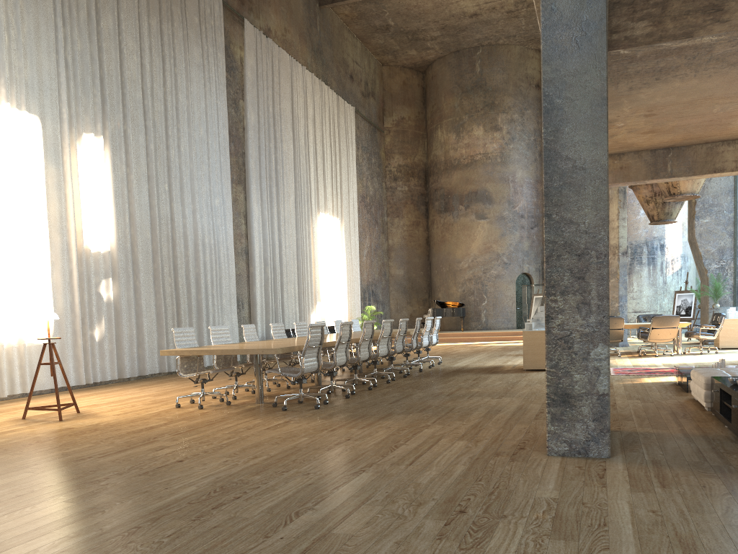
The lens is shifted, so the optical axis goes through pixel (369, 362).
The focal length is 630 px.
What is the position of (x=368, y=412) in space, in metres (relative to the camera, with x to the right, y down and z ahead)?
(0.00, 0.57, 7.14)

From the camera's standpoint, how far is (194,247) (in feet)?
45.7

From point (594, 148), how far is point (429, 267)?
945 inches

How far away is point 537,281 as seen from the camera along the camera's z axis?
26.2 meters

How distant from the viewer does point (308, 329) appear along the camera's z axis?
7.47 metres

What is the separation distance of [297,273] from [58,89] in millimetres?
8988

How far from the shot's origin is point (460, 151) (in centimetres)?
2570

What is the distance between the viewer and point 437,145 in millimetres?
26568

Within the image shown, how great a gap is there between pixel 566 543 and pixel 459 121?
25167 millimetres

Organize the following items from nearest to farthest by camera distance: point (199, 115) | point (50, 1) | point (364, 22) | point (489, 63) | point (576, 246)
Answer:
point (576, 246)
point (50, 1)
point (199, 115)
point (364, 22)
point (489, 63)

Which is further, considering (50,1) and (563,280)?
(50,1)

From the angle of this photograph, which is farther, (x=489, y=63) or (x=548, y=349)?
(x=489, y=63)

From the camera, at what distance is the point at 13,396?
32.1 feet

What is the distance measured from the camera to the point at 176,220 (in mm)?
13284

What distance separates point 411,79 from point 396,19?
4.68 m

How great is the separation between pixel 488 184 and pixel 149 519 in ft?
78.9

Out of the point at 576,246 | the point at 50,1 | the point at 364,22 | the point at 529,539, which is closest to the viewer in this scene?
the point at 529,539

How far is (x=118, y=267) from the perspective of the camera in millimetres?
11663

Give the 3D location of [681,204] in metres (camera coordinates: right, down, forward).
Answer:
(9.54, -4.83, 19.35)

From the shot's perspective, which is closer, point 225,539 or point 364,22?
point 225,539

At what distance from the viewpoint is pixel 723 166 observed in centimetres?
1088

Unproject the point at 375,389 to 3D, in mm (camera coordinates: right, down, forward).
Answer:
(102, 393, 9429)

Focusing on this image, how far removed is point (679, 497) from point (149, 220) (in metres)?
11.5
